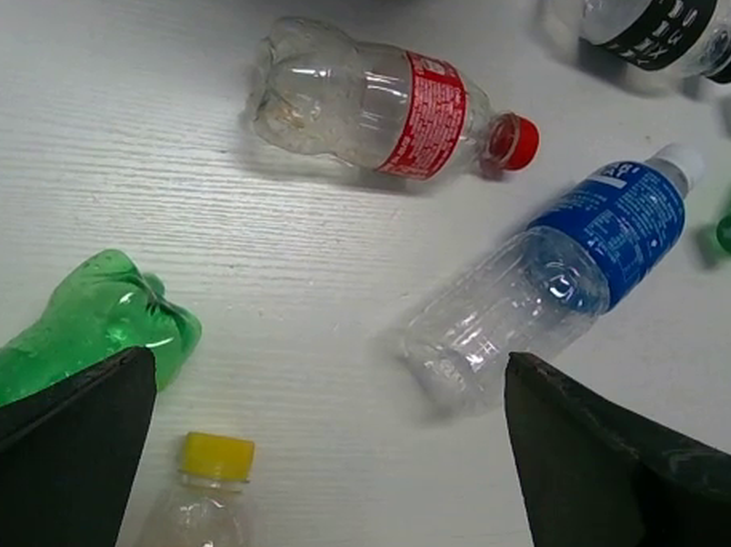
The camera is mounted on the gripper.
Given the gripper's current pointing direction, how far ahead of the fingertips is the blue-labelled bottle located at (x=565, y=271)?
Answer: about 0.140 meters
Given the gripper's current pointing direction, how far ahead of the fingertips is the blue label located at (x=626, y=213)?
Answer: about 0.158 meters
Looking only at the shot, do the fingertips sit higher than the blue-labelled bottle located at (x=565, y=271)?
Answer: no
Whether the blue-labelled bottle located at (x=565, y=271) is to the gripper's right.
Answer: yes
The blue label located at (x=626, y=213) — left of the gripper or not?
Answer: no
